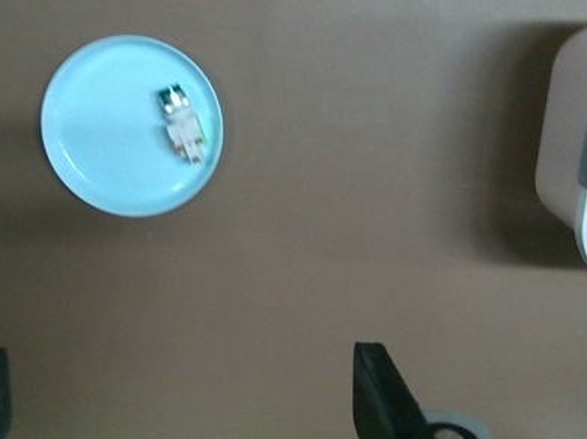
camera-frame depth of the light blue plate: 23.9 inches.
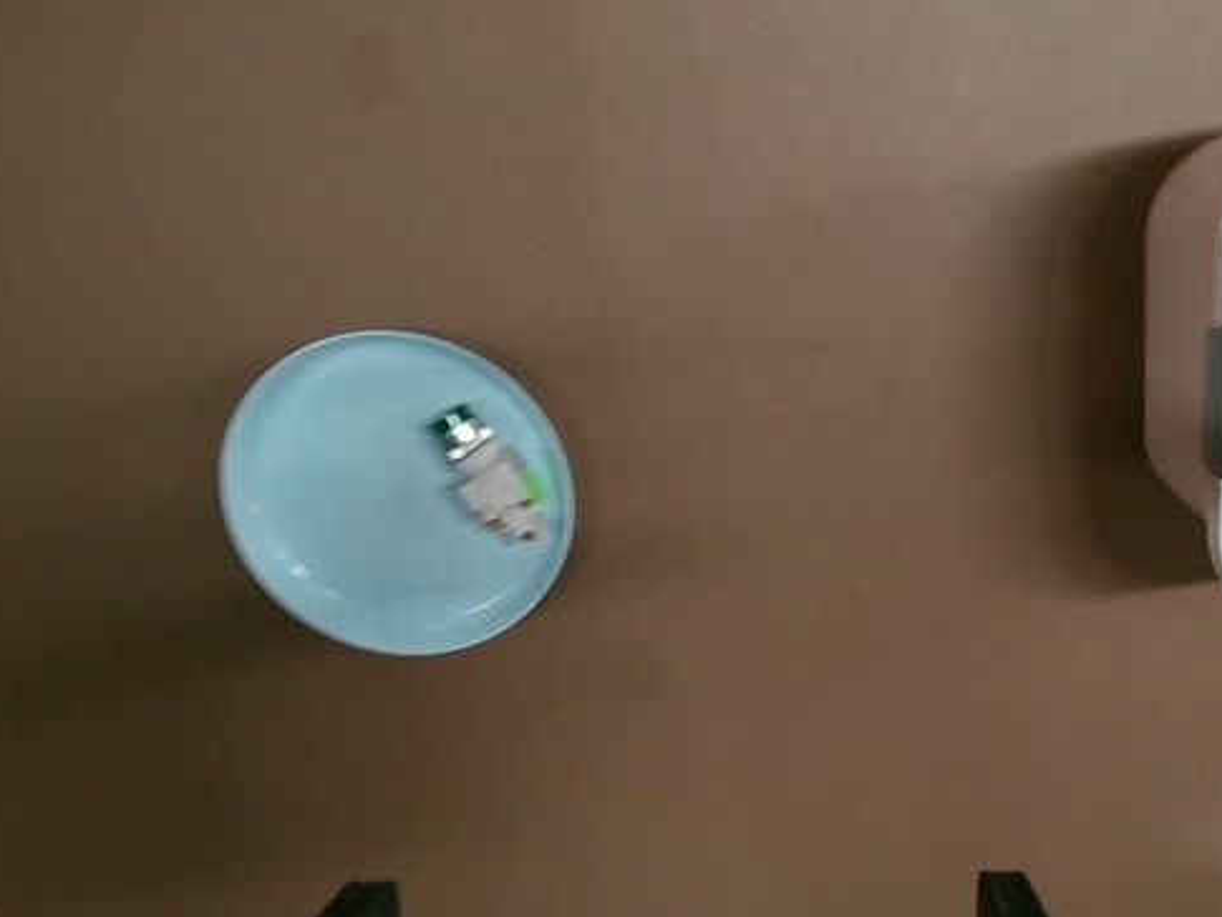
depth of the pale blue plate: 21.3 inches.
